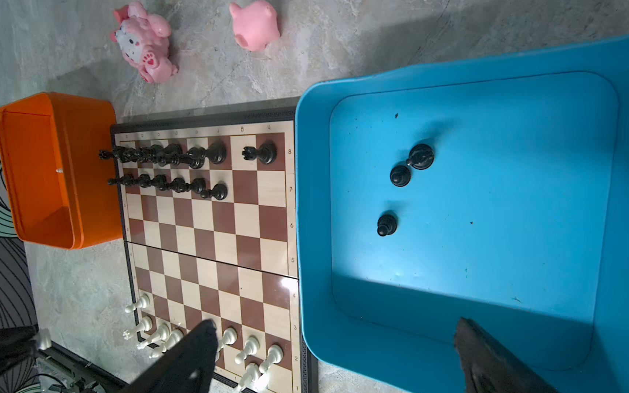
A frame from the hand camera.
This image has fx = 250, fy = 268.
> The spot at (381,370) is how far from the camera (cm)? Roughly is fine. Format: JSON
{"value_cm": 17}
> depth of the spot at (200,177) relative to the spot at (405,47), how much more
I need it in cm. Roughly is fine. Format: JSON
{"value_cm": 10}
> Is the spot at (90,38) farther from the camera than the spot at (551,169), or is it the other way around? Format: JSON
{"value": "spot at (90,38)"}
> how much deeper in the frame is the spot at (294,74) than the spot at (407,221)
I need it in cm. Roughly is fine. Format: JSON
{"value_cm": 3}
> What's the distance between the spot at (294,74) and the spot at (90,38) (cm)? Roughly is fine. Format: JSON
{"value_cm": 33}
